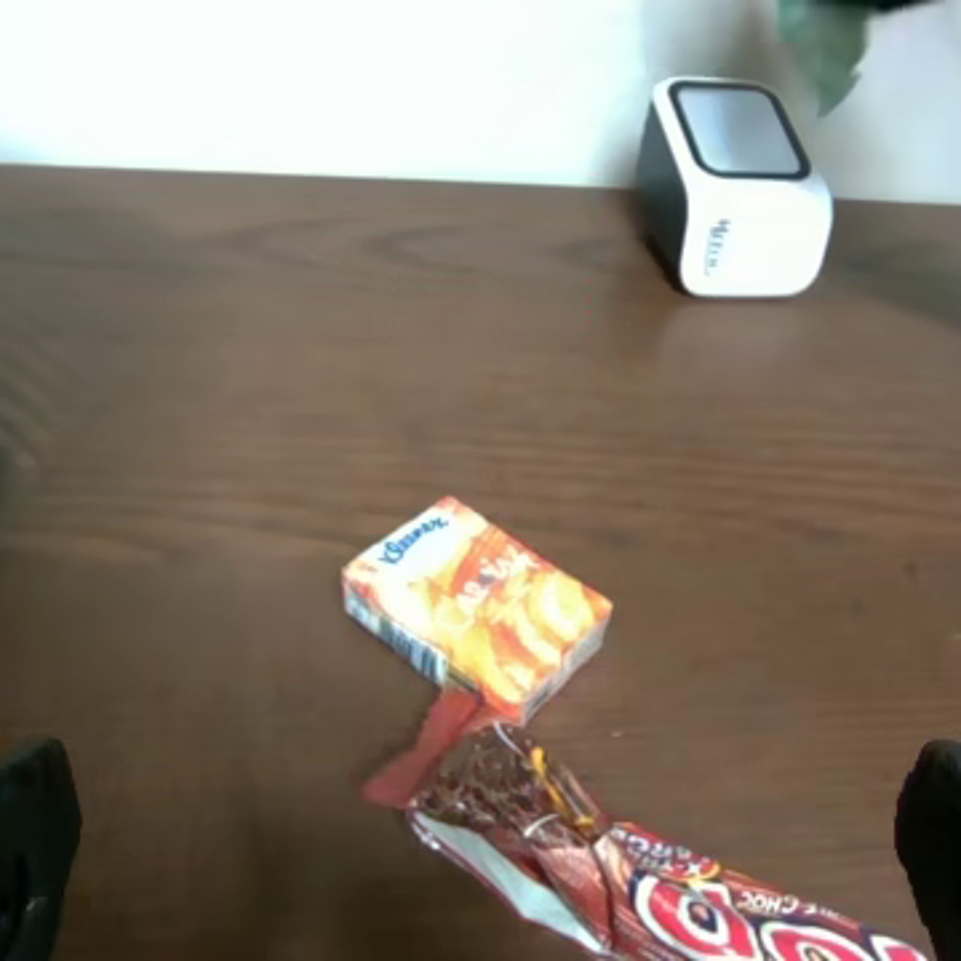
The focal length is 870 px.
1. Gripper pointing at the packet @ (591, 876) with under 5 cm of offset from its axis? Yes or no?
No
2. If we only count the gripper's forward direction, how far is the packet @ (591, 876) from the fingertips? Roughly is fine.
Approx. 8 cm
